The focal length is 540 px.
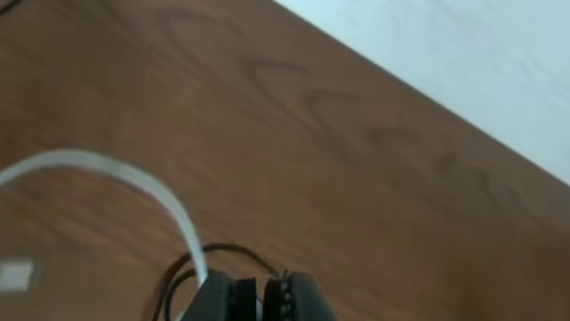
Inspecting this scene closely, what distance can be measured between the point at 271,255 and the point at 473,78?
376mm

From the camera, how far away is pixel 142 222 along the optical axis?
49.6cm

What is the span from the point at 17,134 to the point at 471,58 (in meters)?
0.541

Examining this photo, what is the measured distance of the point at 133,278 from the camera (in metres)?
0.480

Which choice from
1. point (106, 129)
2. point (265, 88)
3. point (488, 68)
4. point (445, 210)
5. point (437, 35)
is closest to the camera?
point (106, 129)

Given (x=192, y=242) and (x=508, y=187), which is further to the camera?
(x=508, y=187)

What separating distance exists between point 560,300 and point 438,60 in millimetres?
448

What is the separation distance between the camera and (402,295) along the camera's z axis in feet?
2.206

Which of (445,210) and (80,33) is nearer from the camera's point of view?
(80,33)

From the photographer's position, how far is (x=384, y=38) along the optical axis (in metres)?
0.688

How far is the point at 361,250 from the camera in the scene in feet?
2.127

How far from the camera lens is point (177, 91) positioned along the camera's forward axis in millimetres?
547

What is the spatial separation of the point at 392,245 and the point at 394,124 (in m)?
0.163

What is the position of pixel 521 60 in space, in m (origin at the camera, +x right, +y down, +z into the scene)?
(0.297, -0.127, 0.680)

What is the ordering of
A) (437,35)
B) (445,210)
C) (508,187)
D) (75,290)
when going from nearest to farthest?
(75,290)
(437,35)
(445,210)
(508,187)

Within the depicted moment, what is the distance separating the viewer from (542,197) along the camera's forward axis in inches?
36.02

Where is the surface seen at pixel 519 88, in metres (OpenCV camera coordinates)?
(0.316, -0.098, 0.732)

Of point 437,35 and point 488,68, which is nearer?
point 437,35

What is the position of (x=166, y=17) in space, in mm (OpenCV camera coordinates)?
(-127, -153, 558)

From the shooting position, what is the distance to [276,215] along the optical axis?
587mm

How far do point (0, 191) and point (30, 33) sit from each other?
145 mm

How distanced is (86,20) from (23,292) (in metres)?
0.252

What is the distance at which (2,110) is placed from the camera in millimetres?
442
